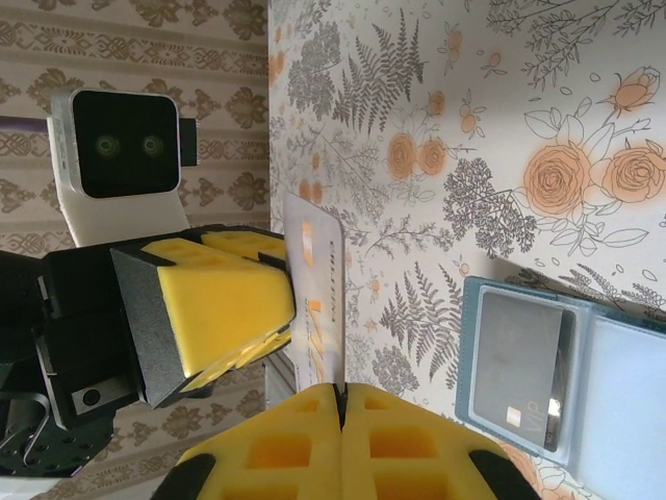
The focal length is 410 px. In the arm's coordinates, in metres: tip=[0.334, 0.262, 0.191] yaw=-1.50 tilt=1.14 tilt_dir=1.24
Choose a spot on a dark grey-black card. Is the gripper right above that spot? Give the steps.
Dark grey-black card: at (518, 330)
Going straight down, the gripper lands: right of the picture
Error right in the picture ~ -0.086 m
Error up in the picture ~ -0.027 m
Picture right, in the arm's axes = (cos(yaw), sin(yaw)) = (cos(-1.50), sin(-1.50)) = (0.071, -0.997)
Picture up, in the arm's axes = (-sin(yaw), cos(yaw)) = (0.997, 0.071)
Move = error right * picture right + error up * picture up = -0.086 * (0.071, -0.997) + (-0.027) * (0.997, 0.071) = (-0.033, 0.084) m
Goal = tip + move = (0.334, 0.262) + (-0.033, 0.084) = (0.301, 0.346) m
Length of the move = sqrt((-0.033)**2 + 0.084**2) = 0.090 m
Lined up (within 0.02 m)? 0.090 >= 0.02, so no
